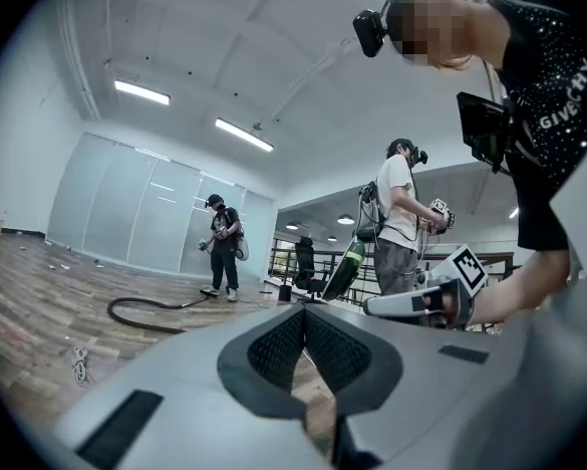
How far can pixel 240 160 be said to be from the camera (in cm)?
376.3

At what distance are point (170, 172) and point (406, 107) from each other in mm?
5056

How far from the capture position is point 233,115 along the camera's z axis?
9.368ft

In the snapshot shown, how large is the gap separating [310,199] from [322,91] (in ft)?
7.609

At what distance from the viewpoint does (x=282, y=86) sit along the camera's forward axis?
2.193 m

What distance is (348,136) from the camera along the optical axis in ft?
9.406

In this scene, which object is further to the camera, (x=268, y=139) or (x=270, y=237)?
(x=270, y=237)

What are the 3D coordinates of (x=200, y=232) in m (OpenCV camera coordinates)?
(-2.147, -0.042, 3.218)

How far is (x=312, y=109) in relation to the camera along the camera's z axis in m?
2.628

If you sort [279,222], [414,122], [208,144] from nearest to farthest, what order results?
[414,122], [208,144], [279,222]

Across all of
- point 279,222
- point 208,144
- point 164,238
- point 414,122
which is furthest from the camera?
point 279,222

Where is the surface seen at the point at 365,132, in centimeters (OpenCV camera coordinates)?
(147.1, -212.6, 253.4)

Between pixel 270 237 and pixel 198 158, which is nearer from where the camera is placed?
pixel 198 158

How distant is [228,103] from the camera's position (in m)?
2.496

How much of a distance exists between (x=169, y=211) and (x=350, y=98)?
14.486ft

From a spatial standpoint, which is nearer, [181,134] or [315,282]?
[315,282]

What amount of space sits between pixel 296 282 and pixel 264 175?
3.244 m

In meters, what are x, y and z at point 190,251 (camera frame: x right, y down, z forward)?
(-2.322, 0.388, 3.076)

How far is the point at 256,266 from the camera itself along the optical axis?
4087 mm

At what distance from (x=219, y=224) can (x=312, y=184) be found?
2345 millimetres

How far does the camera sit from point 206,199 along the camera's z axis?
3290 mm

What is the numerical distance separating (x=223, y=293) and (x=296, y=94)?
13.189 ft

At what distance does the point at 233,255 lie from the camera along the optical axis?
231.0cm
